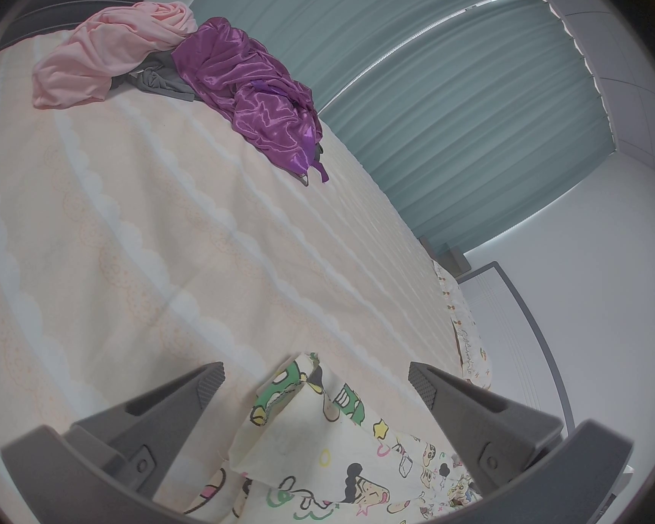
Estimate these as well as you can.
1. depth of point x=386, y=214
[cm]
80
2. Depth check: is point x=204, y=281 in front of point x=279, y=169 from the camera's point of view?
yes
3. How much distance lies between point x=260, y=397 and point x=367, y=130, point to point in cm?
153
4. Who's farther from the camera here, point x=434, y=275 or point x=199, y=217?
point x=434, y=275
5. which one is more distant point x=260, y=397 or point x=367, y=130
point x=367, y=130
